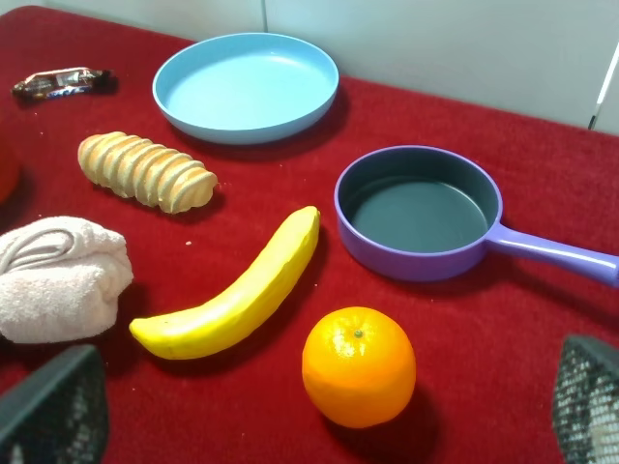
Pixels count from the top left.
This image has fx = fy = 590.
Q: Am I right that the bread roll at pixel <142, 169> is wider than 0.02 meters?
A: yep
